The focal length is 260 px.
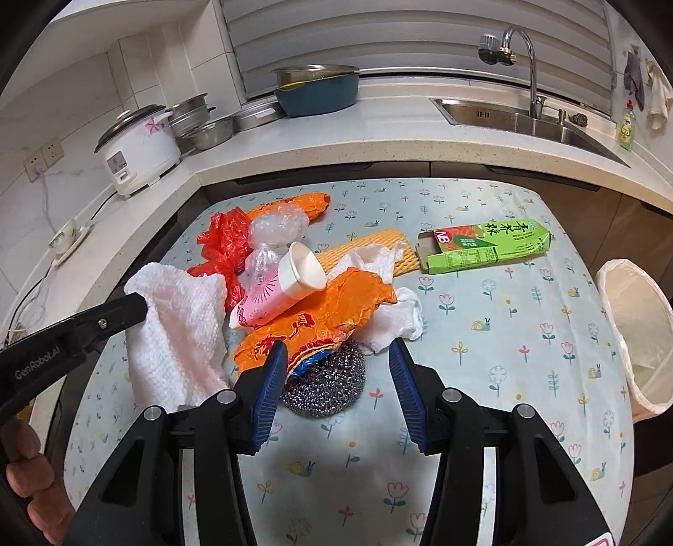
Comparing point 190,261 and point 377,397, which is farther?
point 190,261

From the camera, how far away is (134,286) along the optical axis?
14.6 centimetres

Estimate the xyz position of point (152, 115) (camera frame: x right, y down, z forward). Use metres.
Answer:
(-0.513, -0.464, 0.470)

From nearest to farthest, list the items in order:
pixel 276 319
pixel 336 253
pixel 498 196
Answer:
pixel 276 319
pixel 336 253
pixel 498 196

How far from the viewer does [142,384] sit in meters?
0.118

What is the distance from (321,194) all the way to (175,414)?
35.7 cm

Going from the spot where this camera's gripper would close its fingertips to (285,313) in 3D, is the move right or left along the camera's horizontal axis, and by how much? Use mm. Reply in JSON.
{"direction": "left", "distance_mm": 45}

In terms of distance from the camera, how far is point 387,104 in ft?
2.155

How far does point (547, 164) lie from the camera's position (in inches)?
12.93

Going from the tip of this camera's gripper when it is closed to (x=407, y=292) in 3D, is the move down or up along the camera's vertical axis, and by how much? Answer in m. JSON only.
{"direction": "up", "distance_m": 0.027}

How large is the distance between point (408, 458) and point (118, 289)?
485 millimetres

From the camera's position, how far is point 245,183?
510mm

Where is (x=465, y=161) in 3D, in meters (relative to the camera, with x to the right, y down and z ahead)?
(0.224, -0.213, 0.385)

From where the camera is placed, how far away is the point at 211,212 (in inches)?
19.59

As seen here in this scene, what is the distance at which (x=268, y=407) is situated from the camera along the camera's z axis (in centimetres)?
8.4

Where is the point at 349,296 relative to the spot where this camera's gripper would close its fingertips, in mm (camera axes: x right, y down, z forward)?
(7, -26, 63)

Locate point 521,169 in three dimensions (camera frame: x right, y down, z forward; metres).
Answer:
(0.338, -0.208, 0.361)

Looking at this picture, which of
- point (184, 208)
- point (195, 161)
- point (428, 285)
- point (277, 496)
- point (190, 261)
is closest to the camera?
point (277, 496)

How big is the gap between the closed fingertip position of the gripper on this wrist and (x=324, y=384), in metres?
0.055

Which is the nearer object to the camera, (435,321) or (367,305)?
(367,305)

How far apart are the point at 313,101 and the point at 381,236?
0.589 m

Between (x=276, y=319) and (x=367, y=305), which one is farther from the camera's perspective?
(x=276, y=319)

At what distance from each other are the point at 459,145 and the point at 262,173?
0.383m

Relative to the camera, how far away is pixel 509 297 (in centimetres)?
22.3

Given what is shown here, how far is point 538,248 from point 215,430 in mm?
327

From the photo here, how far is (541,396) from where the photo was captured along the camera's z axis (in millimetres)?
150

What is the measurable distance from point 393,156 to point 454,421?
17.37 inches
